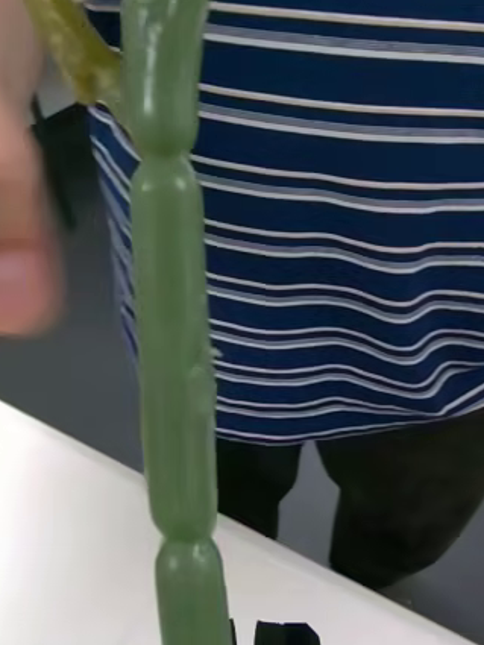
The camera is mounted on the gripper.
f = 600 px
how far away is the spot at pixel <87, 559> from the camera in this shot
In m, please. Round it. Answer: About 0.47 m from the camera.
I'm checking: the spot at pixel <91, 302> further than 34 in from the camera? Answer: Yep
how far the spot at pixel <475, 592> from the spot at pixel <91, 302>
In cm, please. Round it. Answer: Best guess: 129 cm.
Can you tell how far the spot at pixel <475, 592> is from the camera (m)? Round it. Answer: Roughly 1.11 m.
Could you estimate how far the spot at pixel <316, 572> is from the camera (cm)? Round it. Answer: I'd estimate 45 cm.
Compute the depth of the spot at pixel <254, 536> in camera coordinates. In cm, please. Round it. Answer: It's roughly 47 cm from the lens.
